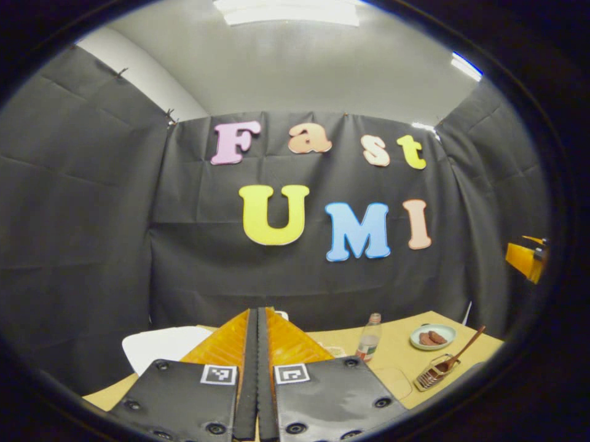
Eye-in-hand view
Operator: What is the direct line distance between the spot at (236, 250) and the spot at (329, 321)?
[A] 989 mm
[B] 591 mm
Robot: B
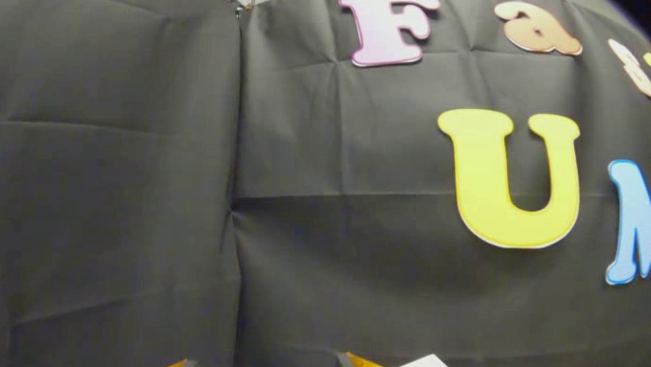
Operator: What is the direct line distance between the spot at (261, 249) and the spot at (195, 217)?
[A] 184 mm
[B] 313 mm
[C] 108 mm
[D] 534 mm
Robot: A
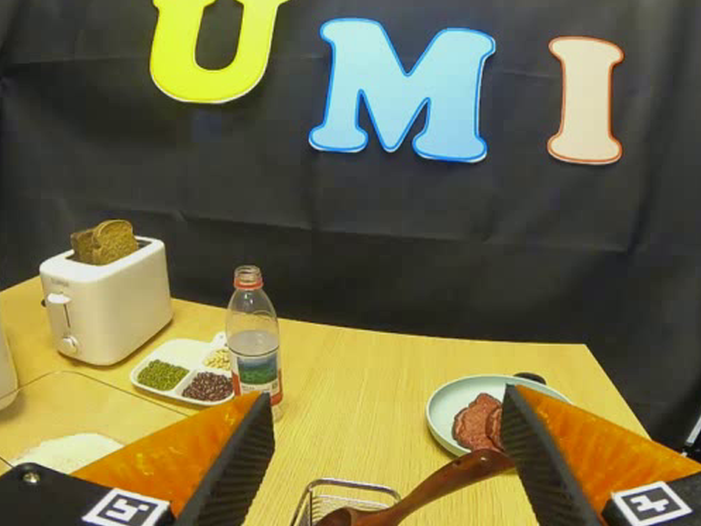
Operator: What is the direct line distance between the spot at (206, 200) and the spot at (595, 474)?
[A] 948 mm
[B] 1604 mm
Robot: A
